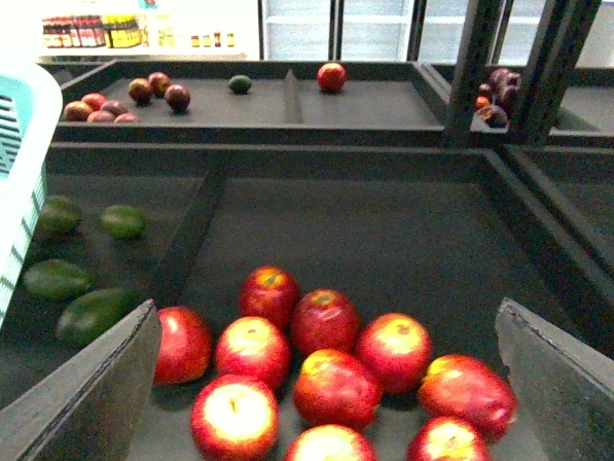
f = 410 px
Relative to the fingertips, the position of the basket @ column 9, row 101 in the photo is higher.
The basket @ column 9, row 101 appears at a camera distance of 0.34m.
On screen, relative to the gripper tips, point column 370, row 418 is lower.
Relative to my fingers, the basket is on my left.
